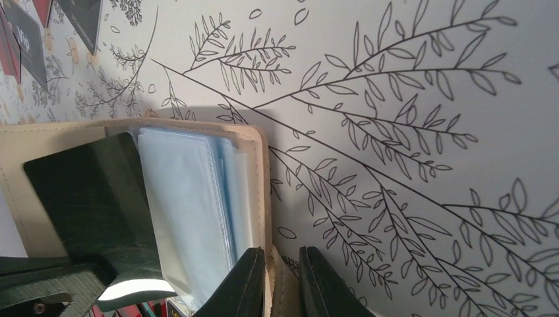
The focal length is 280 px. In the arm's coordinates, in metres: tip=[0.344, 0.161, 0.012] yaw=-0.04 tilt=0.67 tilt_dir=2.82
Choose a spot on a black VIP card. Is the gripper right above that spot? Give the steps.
Black VIP card: at (26, 29)
Going straight down, the gripper lands at: (296, 254)
Error right in the picture ≈ -0.262 m
Error up in the picture ≈ 0.106 m
Picture right, in the arm's axes = (cos(yaw), sin(yaw)) = (cos(-0.04), sin(-0.04)) = (0.999, -0.040)
Picture up, in the arm's axes = (-sin(yaw), cos(yaw)) = (0.040, 0.999)
Move = error right × picture right + error up × picture up = -0.262 × (0.999, -0.040) + 0.106 × (0.040, 0.999) = (-0.257, 0.116) m
Goal = tip + move = (0.344, 0.161) + (-0.257, 0.116) = (0.087, 0.277) m
Length of the move = √((-0.257)² + 0.116²) = 0.282 m
Lined up (within 0.02 m)? 0.282 ≥ 0.02, so no
